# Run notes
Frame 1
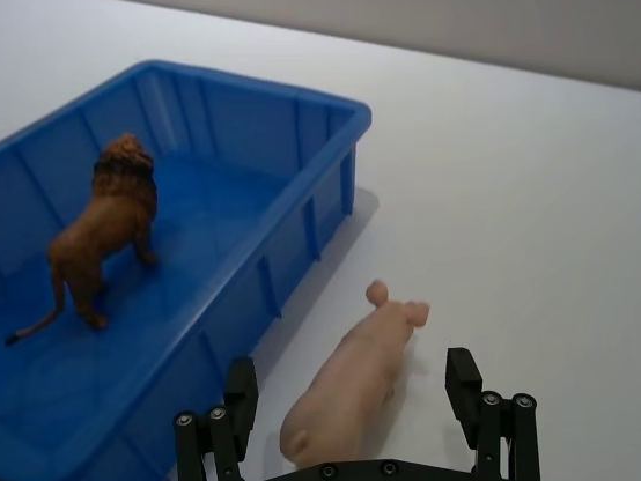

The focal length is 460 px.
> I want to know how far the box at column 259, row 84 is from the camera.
Depth: 30.1 centimetres.
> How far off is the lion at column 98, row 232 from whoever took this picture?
Approximately 24.7 centimetres.
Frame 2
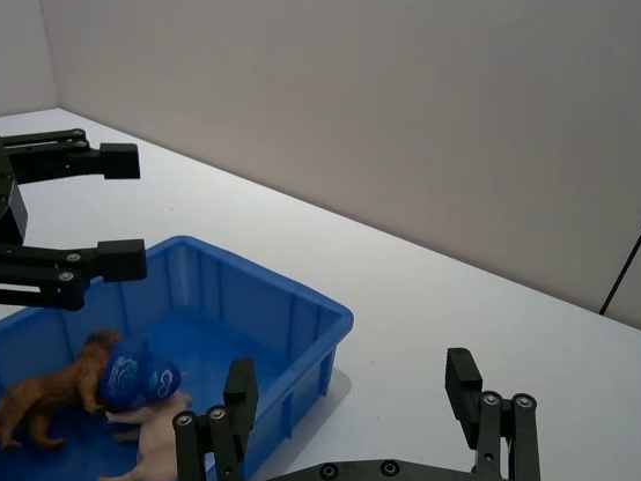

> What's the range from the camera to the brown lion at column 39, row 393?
The camera is 29.2 centimetres from the brown lion at column 39, row 393.
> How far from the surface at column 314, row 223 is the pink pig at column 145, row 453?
approx 37.1 centimetres
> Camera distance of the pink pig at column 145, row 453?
The camera is 26.4 centimetres from the pink pig at column 145, row 453.
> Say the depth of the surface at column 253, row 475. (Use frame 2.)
About 29.1 centimetres from the camera.
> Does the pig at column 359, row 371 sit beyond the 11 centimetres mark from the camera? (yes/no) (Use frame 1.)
Yes.
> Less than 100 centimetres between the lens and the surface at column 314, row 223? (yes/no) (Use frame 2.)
Yes.
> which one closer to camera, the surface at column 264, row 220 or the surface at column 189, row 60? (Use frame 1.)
the surface at column 264, row 220
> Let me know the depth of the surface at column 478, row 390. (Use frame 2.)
Roughly 15.5 centimetres from the viewpoint.
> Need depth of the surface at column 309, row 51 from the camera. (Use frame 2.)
Close to 55.8 centimetres.
